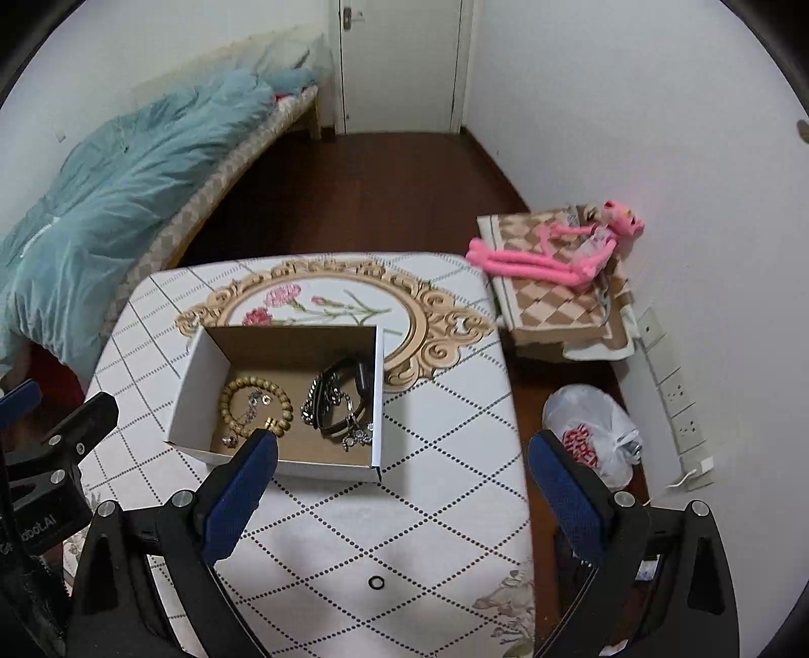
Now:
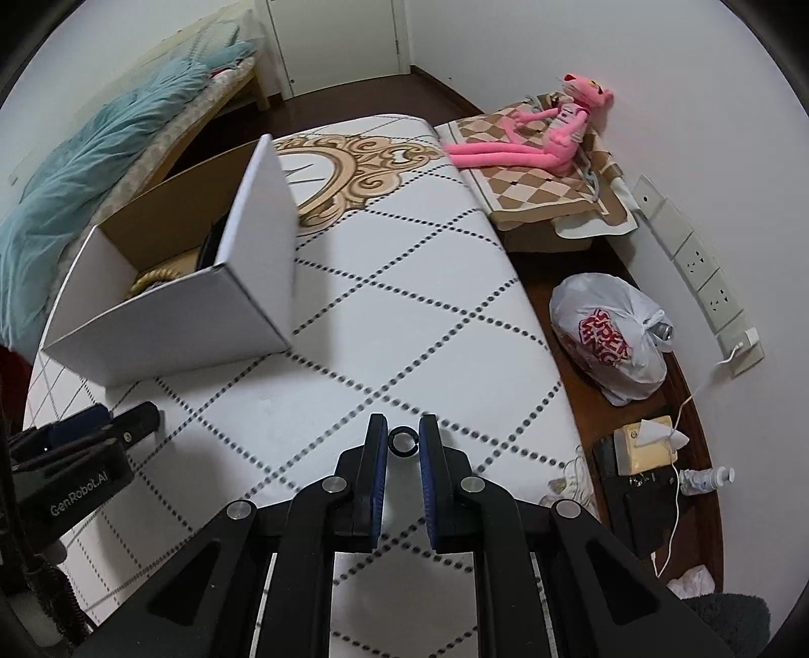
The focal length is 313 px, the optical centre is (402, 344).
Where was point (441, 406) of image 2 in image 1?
[462, 527]
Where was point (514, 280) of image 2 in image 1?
[518, 456]
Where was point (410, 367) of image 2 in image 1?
[450, 504]
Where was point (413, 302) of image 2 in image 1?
[457, 465]
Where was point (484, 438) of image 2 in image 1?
[481, 546]
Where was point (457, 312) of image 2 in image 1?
[481, 475]
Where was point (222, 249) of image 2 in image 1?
[374, 455]
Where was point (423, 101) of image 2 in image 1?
[468, 171]
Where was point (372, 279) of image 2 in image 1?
[434, 444]
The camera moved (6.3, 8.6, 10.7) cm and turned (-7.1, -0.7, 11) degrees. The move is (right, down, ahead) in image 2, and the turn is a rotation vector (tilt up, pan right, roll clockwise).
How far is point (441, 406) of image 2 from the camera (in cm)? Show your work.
Match in image 1: (462, 527)
Lens distortion: too large to triangulate
Estimated depth ≈ 13.8 cm
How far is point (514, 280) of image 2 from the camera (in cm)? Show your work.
Match in image 1: (518, 456)
Lens distortion: too large to triangulate
Estimated depth ≈ 16.7 cm
